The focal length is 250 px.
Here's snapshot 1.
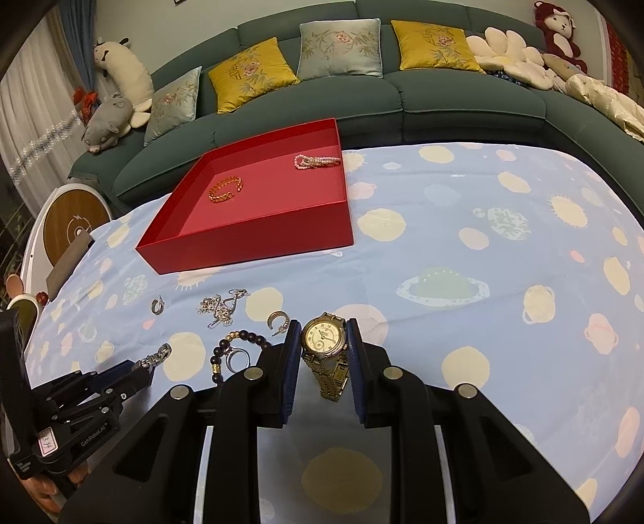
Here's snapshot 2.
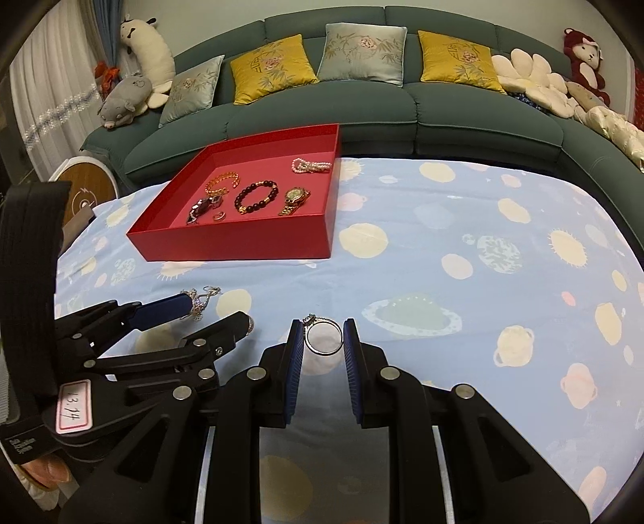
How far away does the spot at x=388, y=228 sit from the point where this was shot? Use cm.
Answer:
The spot at x=388, y=228 appears at a camera distance of 23.8 centimetres.
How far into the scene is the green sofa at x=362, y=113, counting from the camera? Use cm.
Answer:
The estimated depth of the green sofa at x=362, y=113 from the camera is 72.1 centimetres.
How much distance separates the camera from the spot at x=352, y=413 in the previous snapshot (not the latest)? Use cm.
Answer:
The spot at x=352, y=413 in the previous snapshot (not the latest) lies at roughly 13.3 centimetres from the camera.
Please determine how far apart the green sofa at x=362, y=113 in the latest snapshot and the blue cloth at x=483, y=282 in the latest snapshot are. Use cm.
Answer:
A straight line from the green sofa at x=362, y=113 in the latest snapshot to the blue cloth at x=483, y=282 in the latest snapshot would be 74.7 centimetres long.
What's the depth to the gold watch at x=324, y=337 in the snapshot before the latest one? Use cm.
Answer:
The gold watch at x=324, y=337 in the snapshot before the latest one has a depth from the camera of 11.5 centimetres.
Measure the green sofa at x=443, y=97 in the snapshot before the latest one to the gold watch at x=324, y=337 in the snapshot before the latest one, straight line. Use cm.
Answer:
The distance from the green sofa at x=443, y=97 in the snapshot before the latest one to the gold watch at x=324, y=337 in the snapshot before the latest one is 91.8 centimetres.
